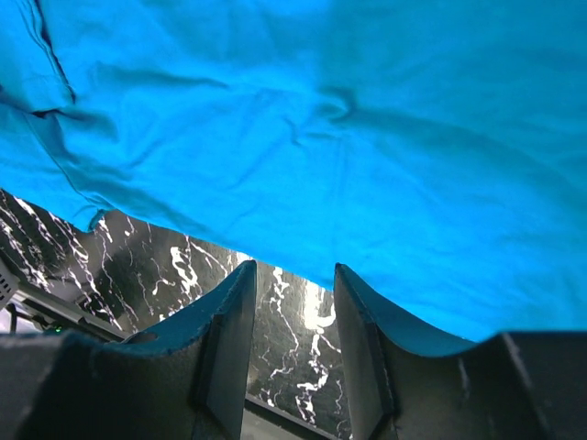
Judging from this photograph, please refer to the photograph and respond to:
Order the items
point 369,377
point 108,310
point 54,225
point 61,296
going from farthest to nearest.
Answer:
point 61,296, point 108,310, point 54,225, point 369,377

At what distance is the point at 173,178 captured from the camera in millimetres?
249

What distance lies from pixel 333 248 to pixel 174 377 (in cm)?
17.6

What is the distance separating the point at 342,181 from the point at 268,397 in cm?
29.8

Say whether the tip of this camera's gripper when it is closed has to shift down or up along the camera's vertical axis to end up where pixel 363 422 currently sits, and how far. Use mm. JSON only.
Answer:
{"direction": "down", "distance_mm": 27}

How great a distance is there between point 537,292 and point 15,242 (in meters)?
0.57

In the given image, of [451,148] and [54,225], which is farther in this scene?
[54,225]

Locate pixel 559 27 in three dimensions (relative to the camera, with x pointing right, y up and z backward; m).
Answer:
(0.090, 0.067, -0.122)

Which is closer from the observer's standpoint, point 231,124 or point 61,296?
point 231,124

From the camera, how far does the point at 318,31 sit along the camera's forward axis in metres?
0.15

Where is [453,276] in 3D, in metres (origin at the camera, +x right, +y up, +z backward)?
(0.086, -0.029, -0.197)

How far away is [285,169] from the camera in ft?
0.67

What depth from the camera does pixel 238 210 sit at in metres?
0.24

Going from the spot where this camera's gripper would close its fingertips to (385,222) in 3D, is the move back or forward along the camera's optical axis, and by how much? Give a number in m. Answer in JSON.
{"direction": "forward", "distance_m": 0.047}

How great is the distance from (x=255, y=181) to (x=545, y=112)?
0.15 metres

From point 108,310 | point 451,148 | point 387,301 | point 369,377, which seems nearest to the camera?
point 369,377

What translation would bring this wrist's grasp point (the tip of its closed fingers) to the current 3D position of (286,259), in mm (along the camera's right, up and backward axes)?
(-5, -5, -97)

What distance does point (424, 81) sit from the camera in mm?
148

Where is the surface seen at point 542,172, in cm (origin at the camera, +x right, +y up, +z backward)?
(10.3, 2.1, -14.9)

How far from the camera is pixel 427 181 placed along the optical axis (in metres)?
0.17

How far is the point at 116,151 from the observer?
254mm

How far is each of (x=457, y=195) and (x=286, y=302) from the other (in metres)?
0.16

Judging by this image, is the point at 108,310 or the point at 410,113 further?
the point at 108,310

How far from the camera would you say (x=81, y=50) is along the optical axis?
0.22 m

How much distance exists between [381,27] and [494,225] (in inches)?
4.09

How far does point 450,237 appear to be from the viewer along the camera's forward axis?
7.27 inches

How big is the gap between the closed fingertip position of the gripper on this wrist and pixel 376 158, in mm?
71
